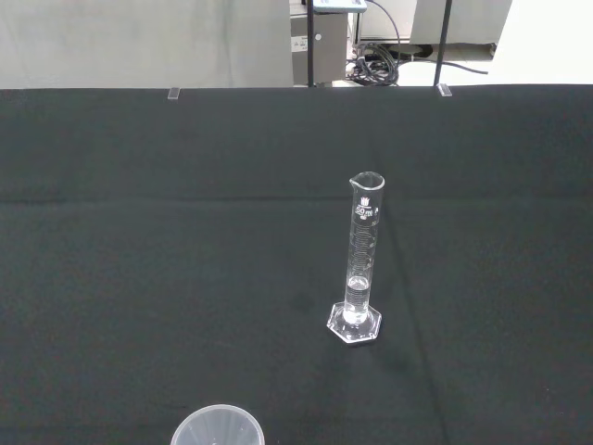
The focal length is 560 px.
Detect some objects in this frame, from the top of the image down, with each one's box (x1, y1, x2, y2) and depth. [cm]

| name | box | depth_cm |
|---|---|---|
| coiled black cable | [347, 0, 401, 86] | 262.0 |
| gray metal box | [291, 5, 347, 84] | 223.4 |
| glass graduated cylinder | [344, 193, 380, 324] | 51.9 |

